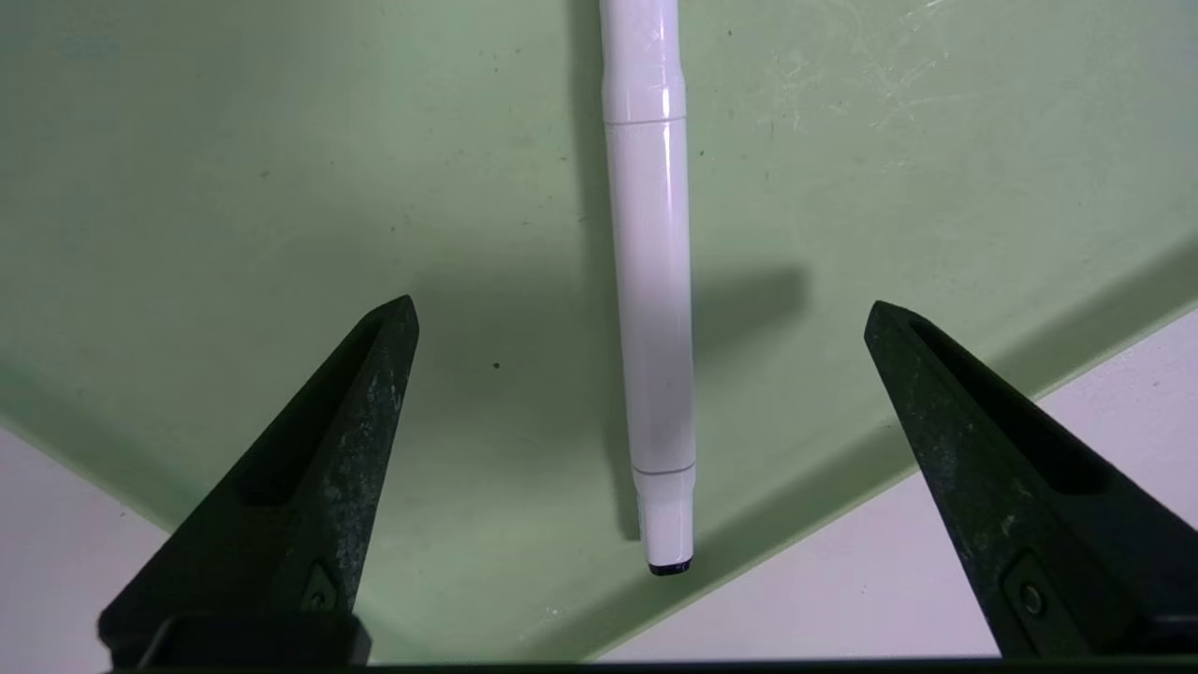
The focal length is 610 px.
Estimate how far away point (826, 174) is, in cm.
13.3
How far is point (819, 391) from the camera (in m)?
0.156
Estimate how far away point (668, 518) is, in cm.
15.3
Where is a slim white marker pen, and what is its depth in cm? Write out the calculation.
Position in the image: (647, 280)
Edges: (617, 288), (689, 285)
Span in pixels = √((689 − 617)² + (288 − 285)²) = 72 px
Actual span ≈ 1.6 cm
Distance from the camera = focal length × actual span ÷ span in pixels = 610 × 1.6 ÷ 72 = 13.6 cm
